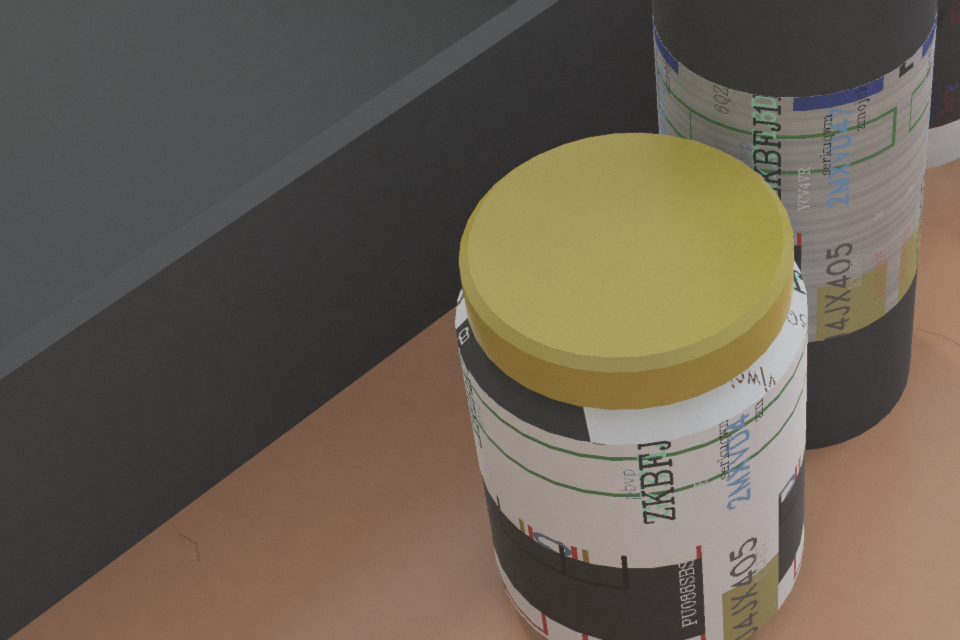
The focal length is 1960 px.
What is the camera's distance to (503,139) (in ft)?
1.66

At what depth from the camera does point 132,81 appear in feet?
1.98

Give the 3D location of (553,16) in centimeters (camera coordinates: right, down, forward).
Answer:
(1.9, -7.7, 49.5)

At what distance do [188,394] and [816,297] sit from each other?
15.0cm

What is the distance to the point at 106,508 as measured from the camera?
47.1 centimetres

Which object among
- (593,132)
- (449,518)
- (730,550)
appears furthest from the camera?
(593,132)

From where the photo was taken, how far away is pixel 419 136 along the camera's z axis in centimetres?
48.2

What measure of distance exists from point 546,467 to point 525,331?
1.30 inches

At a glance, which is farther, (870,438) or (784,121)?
(870,438)

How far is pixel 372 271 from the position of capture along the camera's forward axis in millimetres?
496

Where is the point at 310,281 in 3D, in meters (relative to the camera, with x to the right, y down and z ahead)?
(-0.042, -0.009, 0.481)

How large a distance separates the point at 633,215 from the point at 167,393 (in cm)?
13.3

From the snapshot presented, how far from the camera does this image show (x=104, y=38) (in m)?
0.62

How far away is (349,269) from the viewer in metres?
0.49

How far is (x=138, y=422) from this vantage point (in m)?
0.46

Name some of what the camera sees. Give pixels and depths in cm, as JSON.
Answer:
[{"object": "jar", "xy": [637, 389], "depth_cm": 37.3}]

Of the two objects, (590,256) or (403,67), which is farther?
(403,67)

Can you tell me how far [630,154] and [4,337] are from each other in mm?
210
